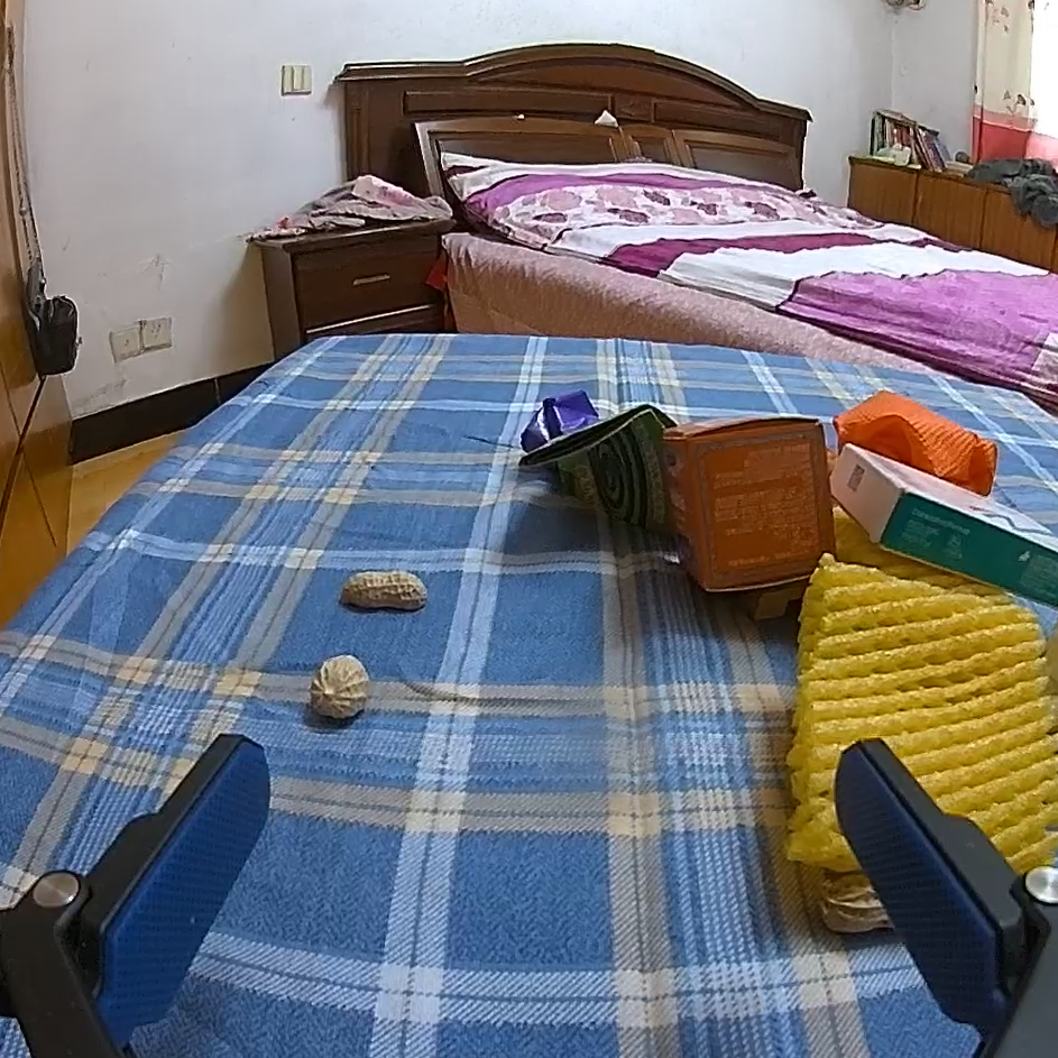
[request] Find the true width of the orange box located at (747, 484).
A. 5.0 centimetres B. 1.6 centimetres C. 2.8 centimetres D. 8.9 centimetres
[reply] A.
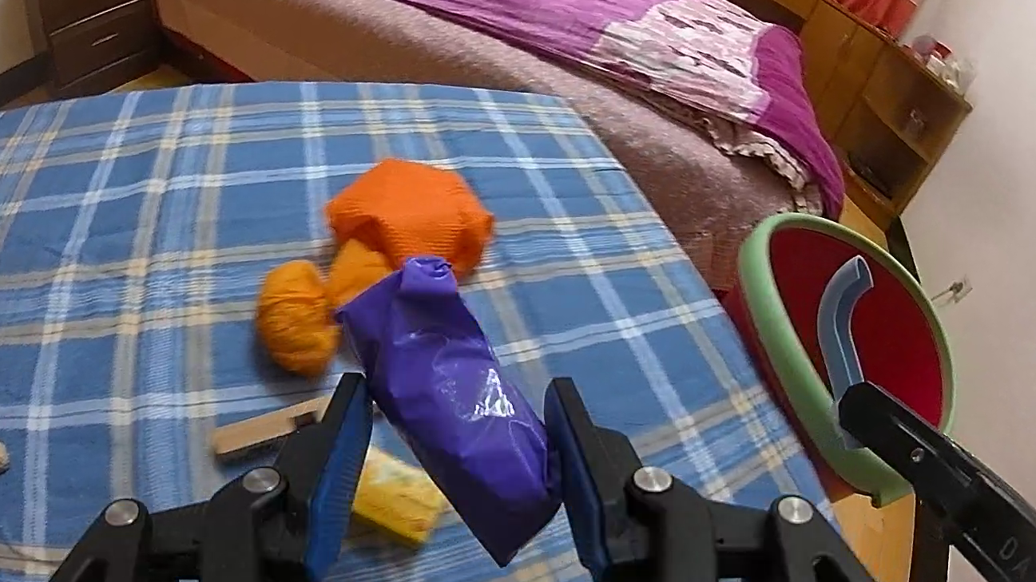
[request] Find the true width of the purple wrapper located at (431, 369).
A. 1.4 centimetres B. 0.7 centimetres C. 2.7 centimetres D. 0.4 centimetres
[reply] C.
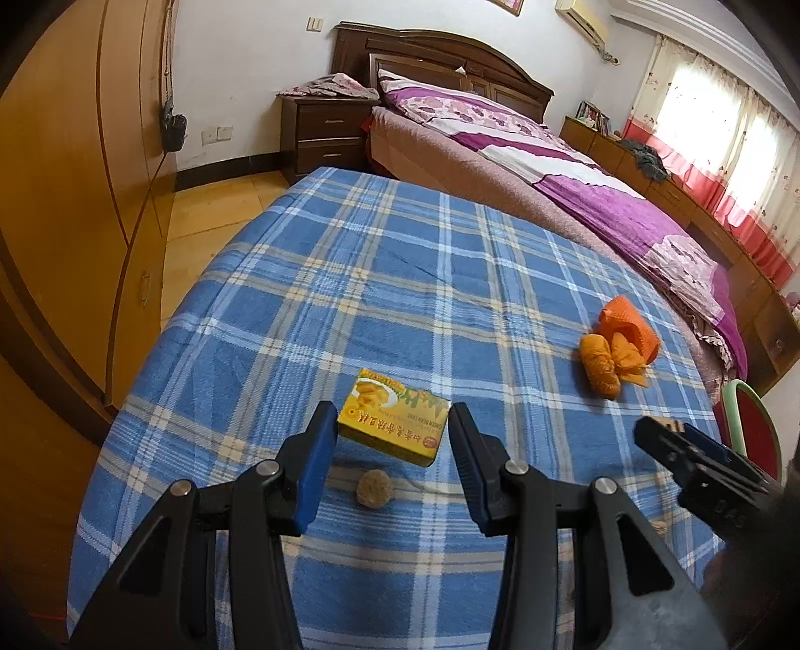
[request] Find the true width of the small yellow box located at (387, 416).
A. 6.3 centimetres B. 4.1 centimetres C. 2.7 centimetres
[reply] C.
